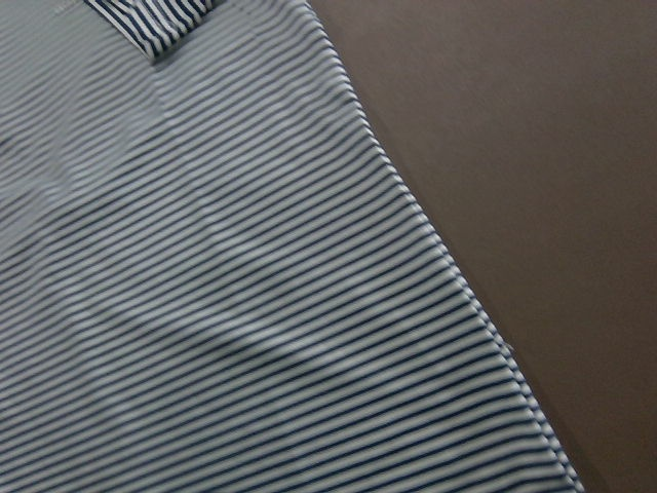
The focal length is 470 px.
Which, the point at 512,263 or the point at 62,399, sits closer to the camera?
the point at 512,263

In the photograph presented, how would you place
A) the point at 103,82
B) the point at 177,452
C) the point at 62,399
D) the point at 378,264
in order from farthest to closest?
the point at 103,82, the point at 62,399, the point at 177,452, the point at 378,264

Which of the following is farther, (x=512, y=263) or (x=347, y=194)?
(x=347, y=194)

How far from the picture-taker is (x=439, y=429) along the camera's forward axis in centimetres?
23.6

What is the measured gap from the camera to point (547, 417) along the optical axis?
0.22 m

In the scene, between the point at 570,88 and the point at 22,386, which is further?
the point at 22,386

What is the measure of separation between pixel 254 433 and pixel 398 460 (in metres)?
0.08

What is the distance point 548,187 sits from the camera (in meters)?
0.24

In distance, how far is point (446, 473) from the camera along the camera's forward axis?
9.12 inches

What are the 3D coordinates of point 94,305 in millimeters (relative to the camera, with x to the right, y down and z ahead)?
(-156, 40, 315)

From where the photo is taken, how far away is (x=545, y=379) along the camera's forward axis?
0.23m

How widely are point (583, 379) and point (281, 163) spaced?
0.20m

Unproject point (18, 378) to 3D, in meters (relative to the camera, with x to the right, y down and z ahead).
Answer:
(-0.211, 0.091, 0.322)

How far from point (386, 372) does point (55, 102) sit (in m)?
0.31

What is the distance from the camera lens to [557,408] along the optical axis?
22.4cm

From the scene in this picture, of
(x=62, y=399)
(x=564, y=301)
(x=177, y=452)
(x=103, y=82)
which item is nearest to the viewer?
(x=564, y=301)

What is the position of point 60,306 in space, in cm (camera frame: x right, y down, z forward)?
(-18.3, 4.2, 32.2)

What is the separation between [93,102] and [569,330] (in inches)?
13.35

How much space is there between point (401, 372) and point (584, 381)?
85mm

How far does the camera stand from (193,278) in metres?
0.30

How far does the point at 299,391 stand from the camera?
0.26 meters

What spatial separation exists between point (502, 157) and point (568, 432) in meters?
0.14

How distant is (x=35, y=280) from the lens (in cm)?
33.2
